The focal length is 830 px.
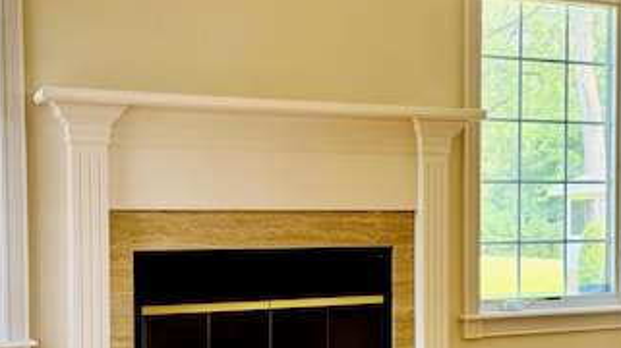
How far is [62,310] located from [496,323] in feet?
6.60

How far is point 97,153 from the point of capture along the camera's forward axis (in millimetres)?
3089

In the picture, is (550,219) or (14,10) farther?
(550,219)

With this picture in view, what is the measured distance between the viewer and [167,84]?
3.33 meters

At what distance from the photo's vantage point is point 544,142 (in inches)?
164

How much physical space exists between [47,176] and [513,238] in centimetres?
221

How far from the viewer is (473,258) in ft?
12.8

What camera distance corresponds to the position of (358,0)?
3717mm

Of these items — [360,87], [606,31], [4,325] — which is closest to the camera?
[4,325]

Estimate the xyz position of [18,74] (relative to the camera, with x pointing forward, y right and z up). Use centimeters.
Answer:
(309, -109, 37)

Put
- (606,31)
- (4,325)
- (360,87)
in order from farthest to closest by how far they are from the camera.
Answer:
(606,31) → (360,87) → (4,325)

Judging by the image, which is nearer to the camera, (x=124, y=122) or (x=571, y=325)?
(x=124, y=122)

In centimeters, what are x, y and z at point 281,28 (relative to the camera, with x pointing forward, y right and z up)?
(356, -13, 61)

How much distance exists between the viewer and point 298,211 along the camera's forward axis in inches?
137

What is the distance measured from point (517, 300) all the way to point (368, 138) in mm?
1158

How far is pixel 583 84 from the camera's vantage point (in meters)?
4.28

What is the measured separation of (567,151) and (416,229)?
3.33ft

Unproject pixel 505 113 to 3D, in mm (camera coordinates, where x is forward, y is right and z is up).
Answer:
(4069, 937, 288)

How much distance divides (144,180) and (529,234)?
6.40 feet

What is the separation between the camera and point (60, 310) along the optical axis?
314 cm

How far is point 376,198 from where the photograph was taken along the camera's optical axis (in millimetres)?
3626

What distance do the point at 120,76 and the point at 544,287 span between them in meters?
2.29

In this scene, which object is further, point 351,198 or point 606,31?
point 606,31
